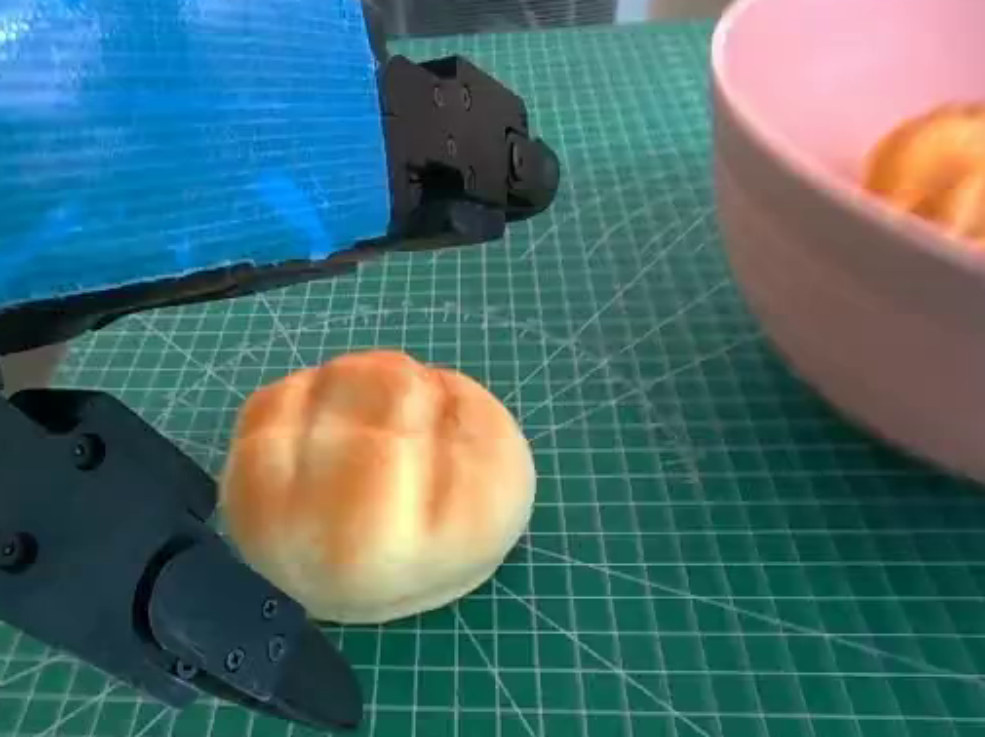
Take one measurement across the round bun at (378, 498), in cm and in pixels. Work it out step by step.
Actual span ≈ 6.5 cm
Opposite edges: (333, 360), (417, 613)
Span in the image = √((417 - 333)² + (613 - 360)²) = 267 px
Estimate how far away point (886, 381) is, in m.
0.16
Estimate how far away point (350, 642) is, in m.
0.19
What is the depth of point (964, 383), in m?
0.14
